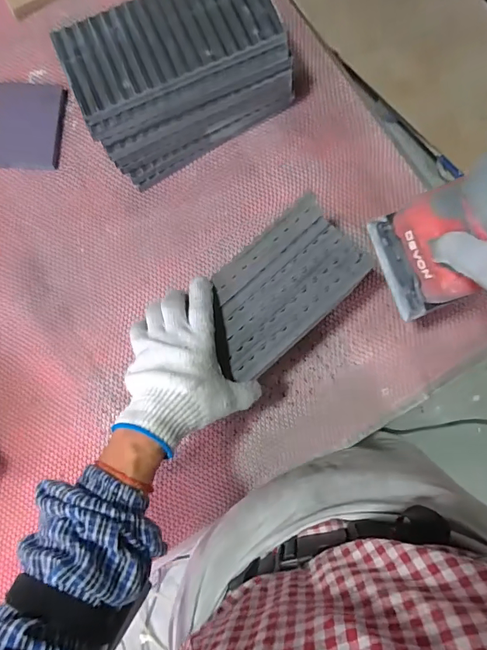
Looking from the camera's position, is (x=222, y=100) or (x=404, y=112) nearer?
(x=222, y=100)

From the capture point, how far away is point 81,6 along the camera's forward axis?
0.667 meters

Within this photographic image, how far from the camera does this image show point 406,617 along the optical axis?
19.2 cm

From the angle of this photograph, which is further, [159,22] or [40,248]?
[40,248]

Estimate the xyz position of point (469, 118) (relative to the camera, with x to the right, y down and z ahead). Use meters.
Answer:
(0.625, -0.566, 1.267)

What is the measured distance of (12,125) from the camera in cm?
61.6

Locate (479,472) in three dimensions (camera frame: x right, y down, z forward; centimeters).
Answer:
(79.4, 50.1, 143.9)

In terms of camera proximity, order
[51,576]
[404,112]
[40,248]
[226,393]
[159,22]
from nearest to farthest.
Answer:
[51,576], [226,393], [159,22], [40,248], [404,112]

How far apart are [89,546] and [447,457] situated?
4.902 feet

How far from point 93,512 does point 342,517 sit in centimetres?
19.0

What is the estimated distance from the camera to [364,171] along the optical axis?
0.595m

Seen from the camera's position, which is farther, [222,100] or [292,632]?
[222,100]

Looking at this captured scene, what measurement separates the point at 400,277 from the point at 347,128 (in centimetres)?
28.9

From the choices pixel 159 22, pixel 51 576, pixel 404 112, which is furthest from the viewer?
pixel 404 112

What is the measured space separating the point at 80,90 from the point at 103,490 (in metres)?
0.434

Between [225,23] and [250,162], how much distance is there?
0.510 ft

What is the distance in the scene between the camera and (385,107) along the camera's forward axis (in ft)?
4.191

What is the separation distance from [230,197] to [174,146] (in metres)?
0.096

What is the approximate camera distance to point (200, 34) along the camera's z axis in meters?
0.504

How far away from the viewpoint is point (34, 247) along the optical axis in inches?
23.16

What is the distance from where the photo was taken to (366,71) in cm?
130.1

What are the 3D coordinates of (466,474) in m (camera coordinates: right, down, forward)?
(0.766, 0.517, 1.461)

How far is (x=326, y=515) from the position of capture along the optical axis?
1.094 feet
